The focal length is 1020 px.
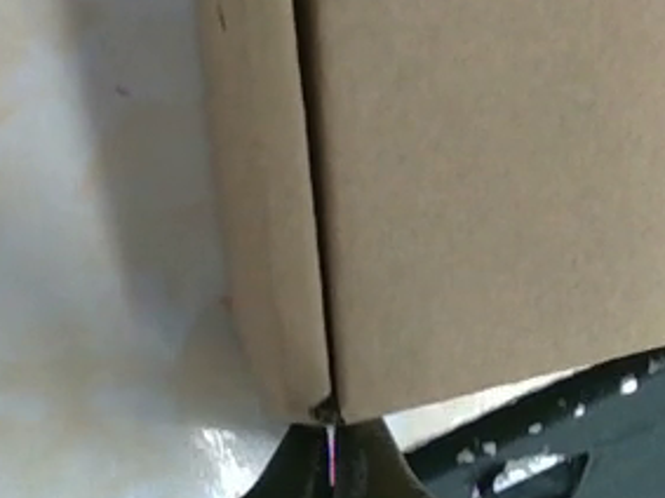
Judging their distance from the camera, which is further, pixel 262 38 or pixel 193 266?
pixel 193 266

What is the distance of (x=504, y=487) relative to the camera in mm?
169

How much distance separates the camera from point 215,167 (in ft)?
0.419

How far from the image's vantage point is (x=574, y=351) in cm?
13.3

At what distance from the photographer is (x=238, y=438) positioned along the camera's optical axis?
14.7cm

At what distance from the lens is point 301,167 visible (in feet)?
0.383

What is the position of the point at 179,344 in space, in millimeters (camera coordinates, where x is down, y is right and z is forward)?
(13, -21, 137)

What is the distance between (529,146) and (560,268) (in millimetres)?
17

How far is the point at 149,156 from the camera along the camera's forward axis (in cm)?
12.5

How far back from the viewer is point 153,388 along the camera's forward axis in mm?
139

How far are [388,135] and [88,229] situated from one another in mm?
39

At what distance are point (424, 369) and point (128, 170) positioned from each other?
0.146 feet

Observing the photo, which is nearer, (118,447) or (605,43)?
(605,43)

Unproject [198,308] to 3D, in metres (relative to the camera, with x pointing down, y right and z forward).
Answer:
(0.008, -0.018, 0.136)

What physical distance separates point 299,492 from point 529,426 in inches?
2.72

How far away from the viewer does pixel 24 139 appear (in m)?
0.119

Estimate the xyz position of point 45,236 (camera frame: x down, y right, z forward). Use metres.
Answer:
(-0.002, -0.035, 0.125)

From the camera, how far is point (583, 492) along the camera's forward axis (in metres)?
0.176

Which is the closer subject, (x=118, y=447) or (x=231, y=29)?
(x=231, y=29)
